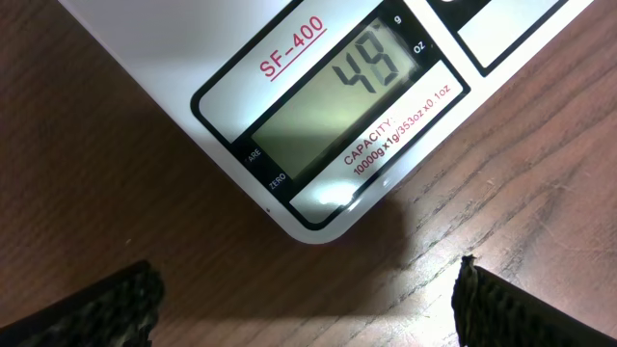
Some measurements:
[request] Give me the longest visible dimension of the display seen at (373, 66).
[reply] 0.053 meters
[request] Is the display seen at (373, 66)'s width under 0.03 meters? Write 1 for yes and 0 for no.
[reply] 1
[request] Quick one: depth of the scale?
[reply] 0.094 meters
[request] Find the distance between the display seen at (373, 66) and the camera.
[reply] 0.095 meters
